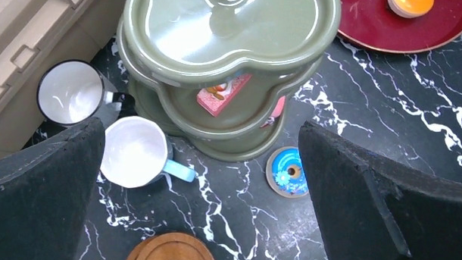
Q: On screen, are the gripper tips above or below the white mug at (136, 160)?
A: above
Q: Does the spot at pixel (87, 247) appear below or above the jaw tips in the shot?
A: below
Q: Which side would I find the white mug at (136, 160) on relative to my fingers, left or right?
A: left
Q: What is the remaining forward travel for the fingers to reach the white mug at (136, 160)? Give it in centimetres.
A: 9.5
